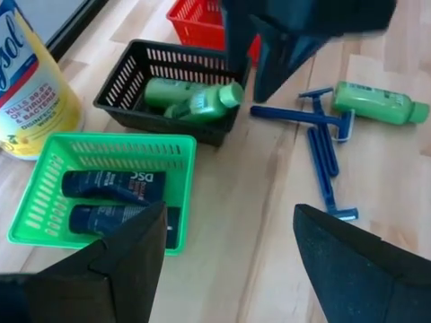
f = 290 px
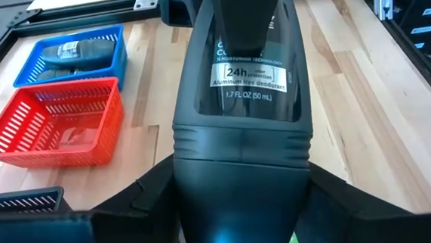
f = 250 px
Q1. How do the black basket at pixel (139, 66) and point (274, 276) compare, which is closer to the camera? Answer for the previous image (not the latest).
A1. Comparing the black basket at pixel (139, 66) and point (274, 276), the smaller distance from the camera belongs to point (274, 276).

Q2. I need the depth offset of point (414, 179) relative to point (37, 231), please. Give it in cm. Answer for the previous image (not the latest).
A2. Seen from the camera, point (414, 179) lies further off than point (37, 231) by about 4.3 cm.

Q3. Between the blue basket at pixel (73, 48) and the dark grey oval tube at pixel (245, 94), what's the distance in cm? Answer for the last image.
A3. The estimated distance from the dark grey oval tube at pixel (245, 94) to the blue basket at pixel (73, 48) is 36.7 cm.

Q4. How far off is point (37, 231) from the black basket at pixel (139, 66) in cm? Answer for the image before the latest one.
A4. Between the black basket at pixel (139, 66) and point (37, 231), the distance is 23.0 cm.

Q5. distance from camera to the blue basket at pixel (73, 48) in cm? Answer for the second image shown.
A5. The blue basket at pixel (73, 48) is at a depth of 35.2 cm.

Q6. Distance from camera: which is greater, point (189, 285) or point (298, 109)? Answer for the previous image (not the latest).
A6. In terms of distance to the camera, between point (189, 285) and point (298, 109) the larger belongs to point (298, 109).

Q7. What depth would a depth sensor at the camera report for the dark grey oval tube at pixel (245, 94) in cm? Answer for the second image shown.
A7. Looking through the camera, the dark grey oval tube at pixel (245, 94) is about 7.5 cm away.

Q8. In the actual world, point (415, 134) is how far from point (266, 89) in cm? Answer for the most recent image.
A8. The estimated distance from point (266, 89) to point (415, 134) is 29.2 cm.

